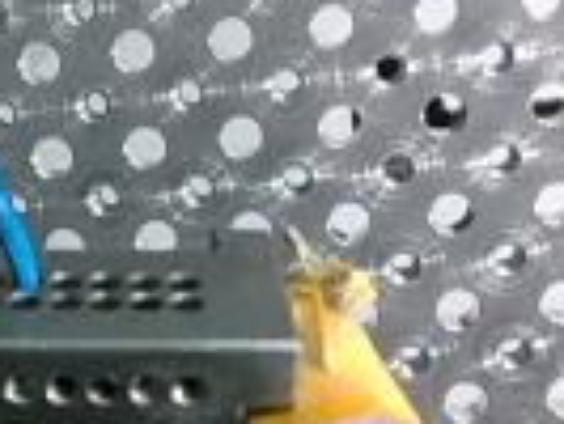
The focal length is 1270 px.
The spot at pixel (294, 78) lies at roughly 10.4 inches from the camera.
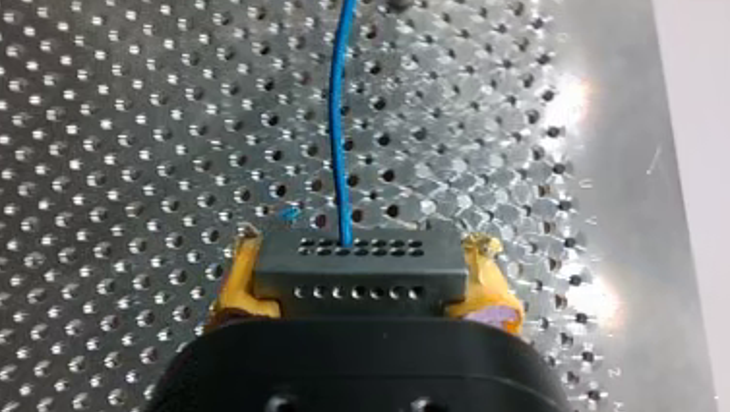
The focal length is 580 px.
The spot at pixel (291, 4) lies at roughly 13.4 inches from the camera.
